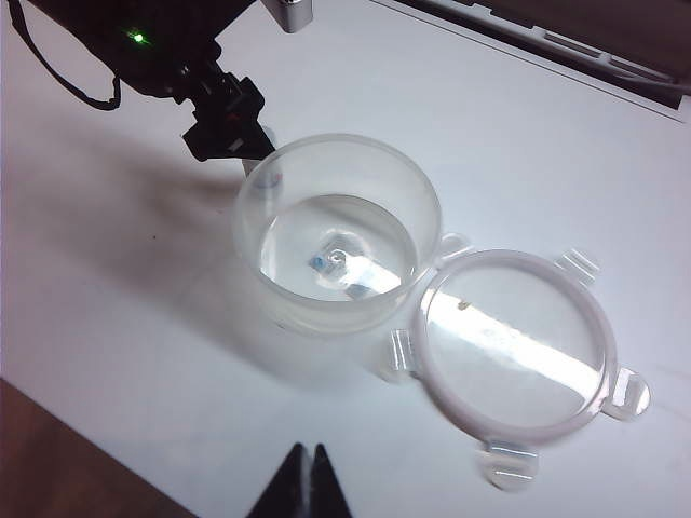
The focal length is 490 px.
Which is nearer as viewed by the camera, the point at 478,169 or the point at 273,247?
the point at 273,247

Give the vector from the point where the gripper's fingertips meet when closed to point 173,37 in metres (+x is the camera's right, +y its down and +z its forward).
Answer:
(-0.097, -0.168, 0.198)

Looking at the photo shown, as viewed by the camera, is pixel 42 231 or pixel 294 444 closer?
pixel 294 444

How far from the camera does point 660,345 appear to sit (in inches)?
15.77

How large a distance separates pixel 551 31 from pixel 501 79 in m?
0.11

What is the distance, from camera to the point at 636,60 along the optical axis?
0.56m

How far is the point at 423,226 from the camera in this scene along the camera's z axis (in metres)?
0.43

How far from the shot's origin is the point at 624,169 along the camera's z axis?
1.599 ft

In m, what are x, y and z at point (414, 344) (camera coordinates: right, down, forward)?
(0.050, 0.070, 0.394)

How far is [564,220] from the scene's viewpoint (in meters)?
0.46

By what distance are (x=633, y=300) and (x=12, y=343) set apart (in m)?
0.51

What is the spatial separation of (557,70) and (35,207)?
0.55 metres

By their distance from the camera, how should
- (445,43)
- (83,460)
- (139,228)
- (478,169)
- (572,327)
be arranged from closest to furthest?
(83,460) < (572,327) < (139,228) < (478,169) < (445,43)

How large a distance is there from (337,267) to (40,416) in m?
0.25

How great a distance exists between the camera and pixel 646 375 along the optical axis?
0.39m

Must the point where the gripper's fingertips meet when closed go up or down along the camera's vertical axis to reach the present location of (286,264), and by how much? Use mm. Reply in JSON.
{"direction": "up", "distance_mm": 31}

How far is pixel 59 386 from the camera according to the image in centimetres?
37.2

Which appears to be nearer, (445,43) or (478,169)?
(478,169)

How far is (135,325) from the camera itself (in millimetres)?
397

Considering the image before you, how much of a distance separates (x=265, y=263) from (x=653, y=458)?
0.33m

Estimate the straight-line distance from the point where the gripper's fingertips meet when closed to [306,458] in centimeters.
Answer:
28.0

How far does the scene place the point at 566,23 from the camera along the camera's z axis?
59.2 cm

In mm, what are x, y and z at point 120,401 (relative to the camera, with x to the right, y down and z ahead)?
(-172, 108, 368)

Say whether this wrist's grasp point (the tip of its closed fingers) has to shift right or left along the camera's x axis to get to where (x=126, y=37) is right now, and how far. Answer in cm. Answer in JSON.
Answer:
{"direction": "left", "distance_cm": 11.9}

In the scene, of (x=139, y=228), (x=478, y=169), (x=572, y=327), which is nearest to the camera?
(x=572, y=327)

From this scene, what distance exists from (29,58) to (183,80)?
35.1cm

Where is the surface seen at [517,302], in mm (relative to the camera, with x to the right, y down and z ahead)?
(139, 38, 412)
